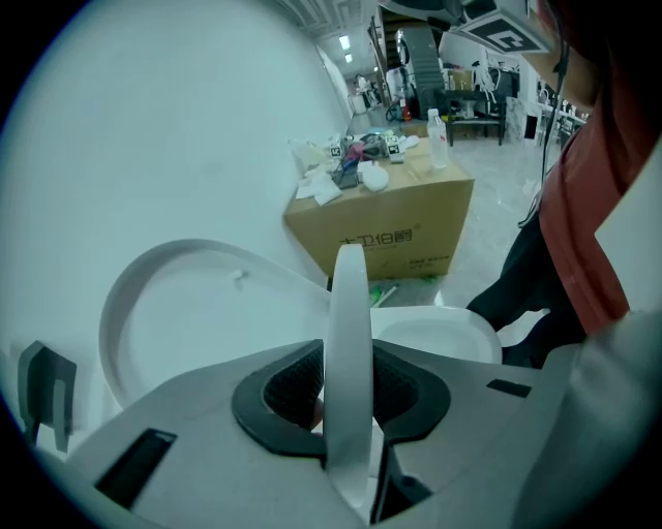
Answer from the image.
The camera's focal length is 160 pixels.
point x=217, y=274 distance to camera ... 24 centimeters
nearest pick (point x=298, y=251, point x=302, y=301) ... Point x=302, y=301
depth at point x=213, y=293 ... 22 centimeters
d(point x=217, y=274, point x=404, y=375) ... 30 centimeters
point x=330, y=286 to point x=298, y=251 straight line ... 39 centimeters
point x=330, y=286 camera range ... 107 centimeters
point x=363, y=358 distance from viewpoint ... 8 centimeters
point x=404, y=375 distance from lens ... 6 centimeters
